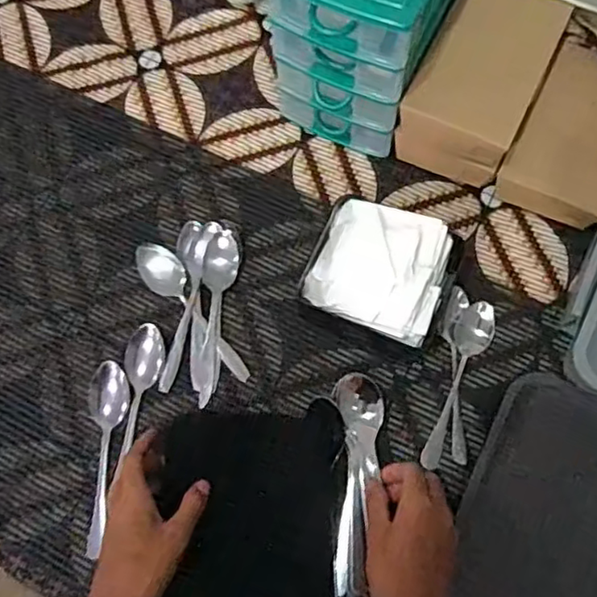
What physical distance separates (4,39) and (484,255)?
1.992 feet

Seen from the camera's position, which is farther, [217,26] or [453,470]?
[217,26]

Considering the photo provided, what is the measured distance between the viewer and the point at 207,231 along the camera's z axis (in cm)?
62.8

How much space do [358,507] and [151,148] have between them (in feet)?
1.414

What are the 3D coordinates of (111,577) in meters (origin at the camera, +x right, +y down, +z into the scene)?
(-0.139, 0.207, 0.466)

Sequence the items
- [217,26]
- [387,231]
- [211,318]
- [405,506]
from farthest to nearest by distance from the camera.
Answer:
1. [217,26]
2. [211,318]
3. [387,231]
4. [405,506]

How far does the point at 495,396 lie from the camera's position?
0.598 m

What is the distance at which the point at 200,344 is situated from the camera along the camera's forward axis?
61.7cm

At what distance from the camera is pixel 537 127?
0.661 metres

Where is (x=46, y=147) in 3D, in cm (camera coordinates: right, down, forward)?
(-27.8, -16.6, 69.2)

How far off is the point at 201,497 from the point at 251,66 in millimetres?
483

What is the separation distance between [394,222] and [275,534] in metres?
0.301

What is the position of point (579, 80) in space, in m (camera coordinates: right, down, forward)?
(0.292, -0.227, 0.653)

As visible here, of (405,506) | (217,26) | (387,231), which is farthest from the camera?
(217,26)

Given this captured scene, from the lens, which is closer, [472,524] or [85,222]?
[472,524]

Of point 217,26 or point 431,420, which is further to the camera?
point 217,26

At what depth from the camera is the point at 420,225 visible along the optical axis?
0.558m

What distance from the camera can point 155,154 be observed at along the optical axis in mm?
687

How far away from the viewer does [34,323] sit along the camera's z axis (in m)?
0.631

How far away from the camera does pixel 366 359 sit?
2.020ft

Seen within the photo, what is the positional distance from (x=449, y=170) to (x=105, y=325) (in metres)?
0.386

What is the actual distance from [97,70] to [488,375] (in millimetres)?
552

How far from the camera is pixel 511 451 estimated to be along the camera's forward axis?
0.577m
